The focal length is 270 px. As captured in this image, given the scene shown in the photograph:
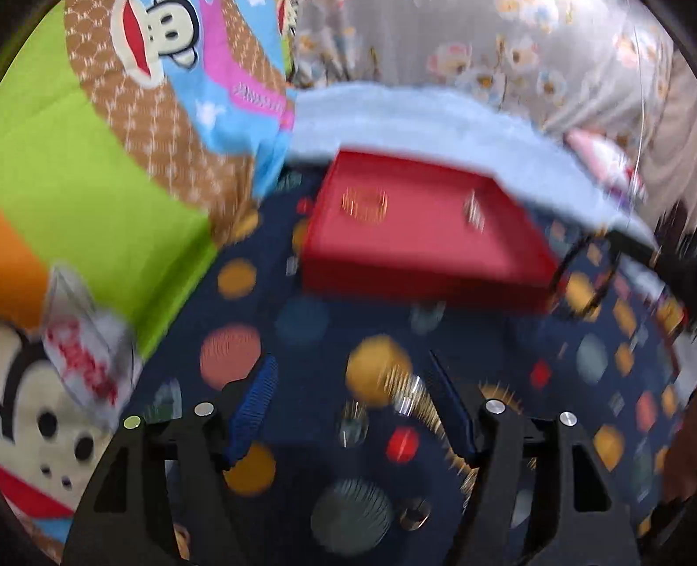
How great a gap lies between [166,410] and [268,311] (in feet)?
0.37

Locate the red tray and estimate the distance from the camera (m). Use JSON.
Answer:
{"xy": [418, 278], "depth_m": 0.198}

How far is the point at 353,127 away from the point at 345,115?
3.83 inches

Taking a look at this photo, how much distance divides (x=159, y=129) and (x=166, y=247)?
15.5 centimetres

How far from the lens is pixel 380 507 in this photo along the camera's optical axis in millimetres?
116

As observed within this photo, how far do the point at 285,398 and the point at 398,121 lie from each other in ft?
1.98

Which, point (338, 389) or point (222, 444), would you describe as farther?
point (338, 389)

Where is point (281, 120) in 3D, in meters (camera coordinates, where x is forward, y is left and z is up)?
(0.404, 0.118, 0.288)

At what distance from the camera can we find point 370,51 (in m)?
0.77

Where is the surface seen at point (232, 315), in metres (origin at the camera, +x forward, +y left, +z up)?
(0.202, 0.093, -0.026)

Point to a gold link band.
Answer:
[409, 395]

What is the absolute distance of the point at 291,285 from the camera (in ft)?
0.75

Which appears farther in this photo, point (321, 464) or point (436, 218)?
point (436, 218)

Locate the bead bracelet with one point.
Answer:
[585,283]

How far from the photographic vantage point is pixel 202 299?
21.1 centimetres

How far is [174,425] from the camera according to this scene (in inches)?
2.44

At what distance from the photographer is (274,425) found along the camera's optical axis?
0.15 meters

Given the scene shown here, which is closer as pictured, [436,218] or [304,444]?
[304,444]

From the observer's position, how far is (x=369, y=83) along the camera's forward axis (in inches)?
34.91

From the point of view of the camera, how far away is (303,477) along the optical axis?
0.13m
